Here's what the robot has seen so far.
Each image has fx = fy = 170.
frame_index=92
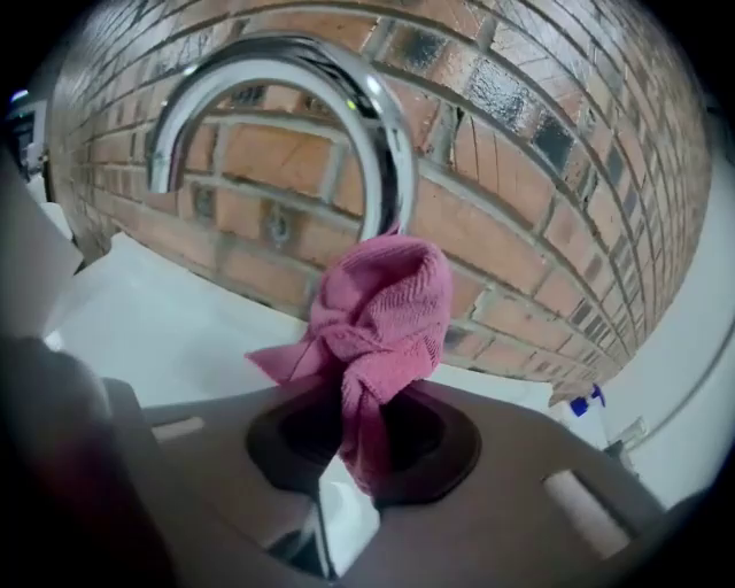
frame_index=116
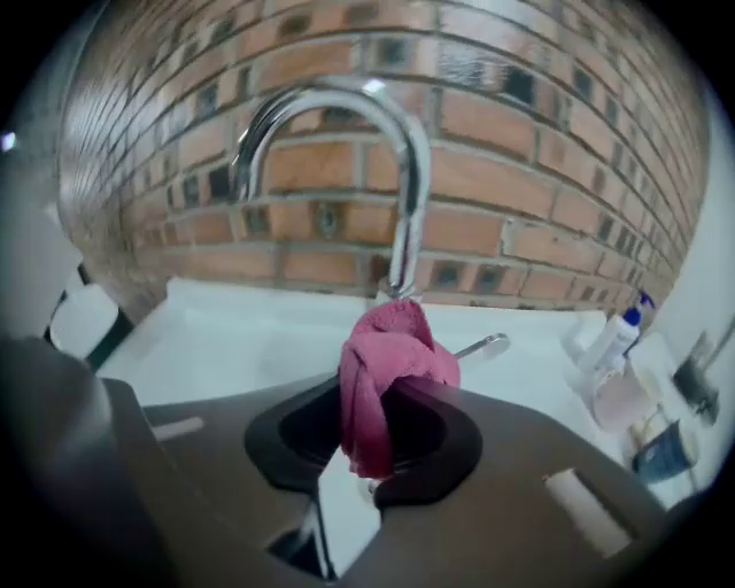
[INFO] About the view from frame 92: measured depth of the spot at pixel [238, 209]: 0.139 m
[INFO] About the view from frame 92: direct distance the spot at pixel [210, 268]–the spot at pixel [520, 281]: 0.380 m
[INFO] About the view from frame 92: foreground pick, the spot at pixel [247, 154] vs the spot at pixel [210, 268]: the spot at pixel [247, 154]
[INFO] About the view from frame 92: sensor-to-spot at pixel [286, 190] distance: 0.130 m
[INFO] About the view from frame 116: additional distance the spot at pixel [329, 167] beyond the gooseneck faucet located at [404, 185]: 0.059 m
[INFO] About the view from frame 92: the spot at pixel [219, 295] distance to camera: 0.189 m
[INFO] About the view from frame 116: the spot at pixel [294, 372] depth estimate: 0.191 m
